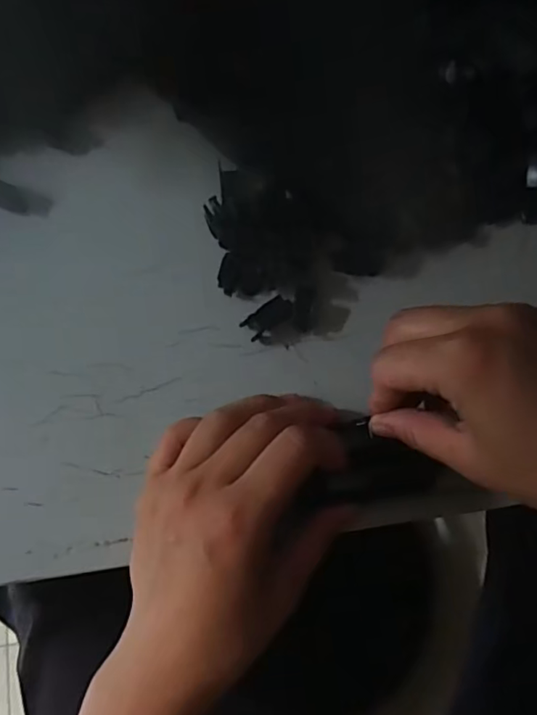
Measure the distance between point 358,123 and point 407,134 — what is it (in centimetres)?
2.8

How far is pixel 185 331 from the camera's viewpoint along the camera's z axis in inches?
11.49

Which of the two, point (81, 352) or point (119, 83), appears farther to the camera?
point (119, 83)

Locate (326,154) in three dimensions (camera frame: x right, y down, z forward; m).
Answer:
(0.032, -0.113, 0.315)

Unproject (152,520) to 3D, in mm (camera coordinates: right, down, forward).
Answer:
(-48, 68, 237)

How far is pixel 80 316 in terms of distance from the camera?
294mm

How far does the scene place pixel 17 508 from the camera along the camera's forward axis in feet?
0.864

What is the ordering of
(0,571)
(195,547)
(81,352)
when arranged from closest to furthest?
(195,547), (0,571), (81,352)

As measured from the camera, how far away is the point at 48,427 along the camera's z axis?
0.278 metres

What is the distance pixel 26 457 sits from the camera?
0.274 metres

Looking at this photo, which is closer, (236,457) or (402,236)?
(236,457)

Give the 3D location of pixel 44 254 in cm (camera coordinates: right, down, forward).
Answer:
(-12.0, -5.5, 30.3)

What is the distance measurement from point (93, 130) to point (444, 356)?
0.238 m

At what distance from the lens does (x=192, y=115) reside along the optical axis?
0.324 m

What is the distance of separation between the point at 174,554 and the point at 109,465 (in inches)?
2.69

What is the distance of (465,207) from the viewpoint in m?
0.319

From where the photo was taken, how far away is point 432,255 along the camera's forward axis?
1.021 feet

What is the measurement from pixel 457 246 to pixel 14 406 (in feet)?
0.812

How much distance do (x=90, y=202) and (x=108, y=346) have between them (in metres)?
0.086

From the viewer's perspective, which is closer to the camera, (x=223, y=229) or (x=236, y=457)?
(x=236, y=457)

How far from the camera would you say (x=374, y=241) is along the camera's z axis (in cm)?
31.0

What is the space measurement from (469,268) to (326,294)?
0.081m

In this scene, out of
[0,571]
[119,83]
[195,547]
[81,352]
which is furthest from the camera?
[119,83]
